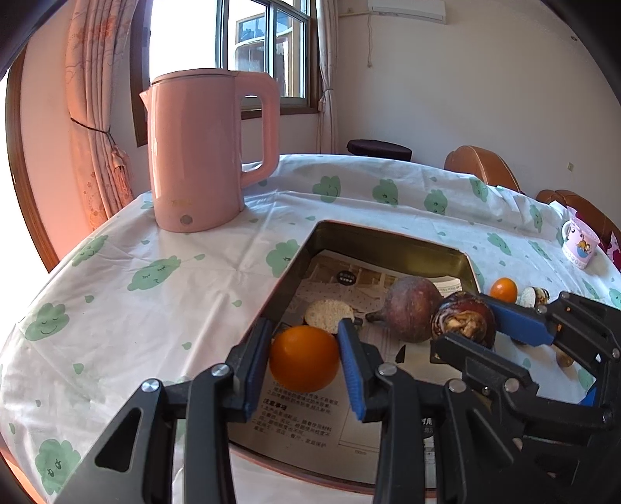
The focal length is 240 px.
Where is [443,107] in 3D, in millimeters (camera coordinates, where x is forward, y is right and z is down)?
(1642, 1373, -1558)

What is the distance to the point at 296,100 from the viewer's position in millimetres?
1722

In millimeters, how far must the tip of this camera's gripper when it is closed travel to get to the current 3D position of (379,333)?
75

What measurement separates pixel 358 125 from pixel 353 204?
230.7 centimetres

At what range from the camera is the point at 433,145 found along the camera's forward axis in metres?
1.925

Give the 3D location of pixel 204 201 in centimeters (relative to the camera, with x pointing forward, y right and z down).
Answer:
(27.9, -12.7, -8.2)

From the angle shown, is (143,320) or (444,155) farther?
(444,155)

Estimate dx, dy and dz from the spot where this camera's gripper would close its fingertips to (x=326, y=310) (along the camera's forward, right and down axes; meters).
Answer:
(0.023, 0.015, -0.005)

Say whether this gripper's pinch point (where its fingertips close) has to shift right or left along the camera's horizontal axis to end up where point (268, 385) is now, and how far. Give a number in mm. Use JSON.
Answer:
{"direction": "left", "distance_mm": 23}

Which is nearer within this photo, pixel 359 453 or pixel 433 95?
pixel 359 453

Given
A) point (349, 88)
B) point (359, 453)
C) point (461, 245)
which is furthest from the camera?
point (349, 88)

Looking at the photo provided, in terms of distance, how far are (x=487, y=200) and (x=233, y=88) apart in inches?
18.28

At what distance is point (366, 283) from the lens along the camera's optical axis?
21.7 cm

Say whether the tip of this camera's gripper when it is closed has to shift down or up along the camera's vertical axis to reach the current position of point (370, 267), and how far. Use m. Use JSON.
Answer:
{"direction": "up", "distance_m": 0.032}

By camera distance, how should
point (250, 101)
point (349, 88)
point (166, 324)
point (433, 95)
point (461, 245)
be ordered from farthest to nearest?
point (349, 88) → point (433, 95) → point (250, 101) → point (461, 245) → point (166, 324)

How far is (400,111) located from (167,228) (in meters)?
2.470

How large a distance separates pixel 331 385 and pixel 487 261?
265 millimetres

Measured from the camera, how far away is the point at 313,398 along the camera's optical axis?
0.435 feet

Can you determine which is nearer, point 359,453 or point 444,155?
point 359,453

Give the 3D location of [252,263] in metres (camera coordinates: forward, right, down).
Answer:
(0.238, -0.052, -0.002)

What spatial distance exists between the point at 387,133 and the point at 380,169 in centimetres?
219.7

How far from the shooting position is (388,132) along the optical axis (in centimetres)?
205.1

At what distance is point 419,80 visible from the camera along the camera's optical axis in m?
1.580

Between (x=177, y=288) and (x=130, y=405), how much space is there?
6.77 inches

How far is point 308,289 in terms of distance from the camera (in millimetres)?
210

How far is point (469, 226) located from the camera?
322 mm

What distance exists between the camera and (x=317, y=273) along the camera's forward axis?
0.737 feet
